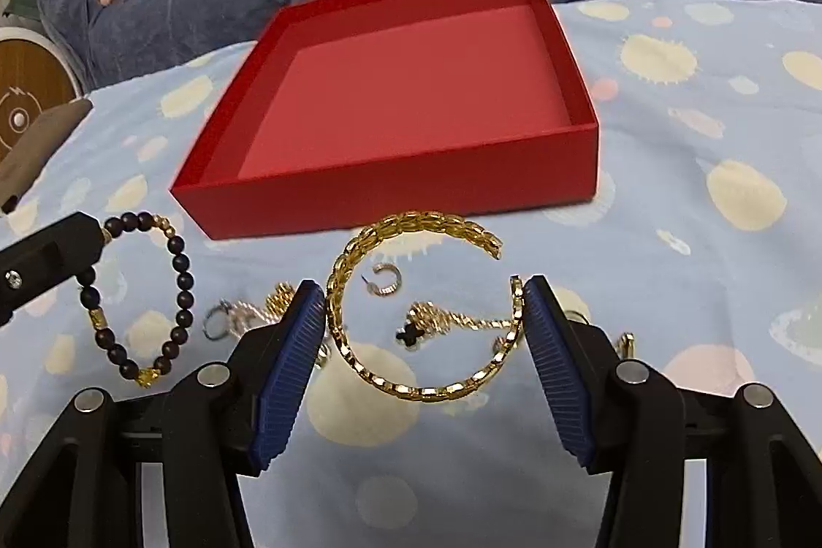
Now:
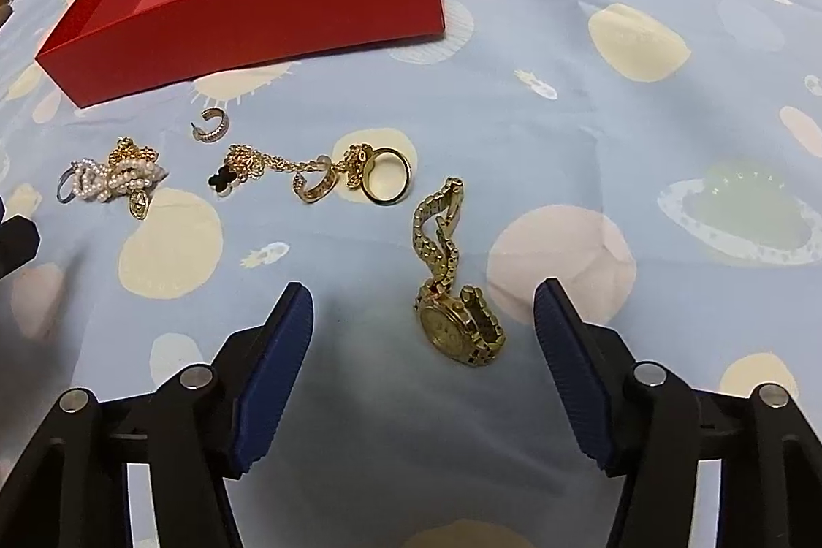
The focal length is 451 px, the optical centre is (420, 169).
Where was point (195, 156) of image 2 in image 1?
[374, 310]
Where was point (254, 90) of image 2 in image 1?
[426, 249]
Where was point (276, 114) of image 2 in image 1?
[452, 273]
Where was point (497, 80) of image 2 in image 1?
[642, 240]
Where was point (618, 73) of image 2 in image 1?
[734, 225]
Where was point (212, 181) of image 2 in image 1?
[399, 336]
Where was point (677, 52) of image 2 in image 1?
[777, 201]
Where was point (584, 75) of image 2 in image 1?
[709, 230]
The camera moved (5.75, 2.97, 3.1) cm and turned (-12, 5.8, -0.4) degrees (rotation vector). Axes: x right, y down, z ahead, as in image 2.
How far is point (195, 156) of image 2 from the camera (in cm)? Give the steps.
Match in image 1: (374, 310)
Lens distortion: too large to triangulate
Estimated depth ≈ 18.9 cm
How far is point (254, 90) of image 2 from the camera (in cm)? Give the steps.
Match in image 1: (426, 249)
Lens distortion: too large to triangulate
Estimated depth ≈ 20.3 cm
